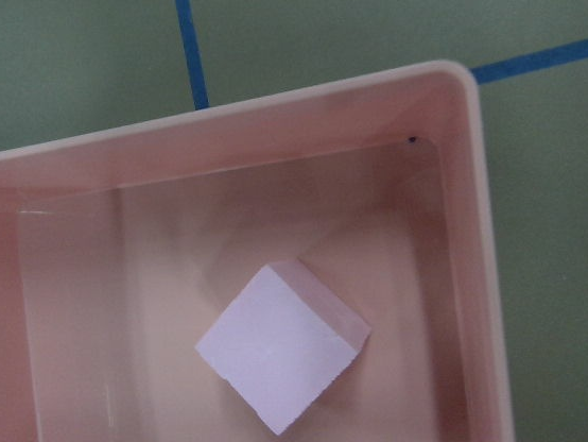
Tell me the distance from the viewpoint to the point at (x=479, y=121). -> Roughly 182 millimetres from the viewpoint.
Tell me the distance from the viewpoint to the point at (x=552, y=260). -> Roughly 270 millimetres from the viewpoint.
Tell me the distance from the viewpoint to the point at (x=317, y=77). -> Roughly 300 millimetres from the viewpoint.
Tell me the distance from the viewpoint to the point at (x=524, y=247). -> Roughly 273 millimetres from the viewpoint.
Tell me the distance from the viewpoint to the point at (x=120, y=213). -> Roughly 333 millimetres from the viewpoint.
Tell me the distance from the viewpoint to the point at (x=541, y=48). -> Roughly 270 millimetres from the viewpoint.
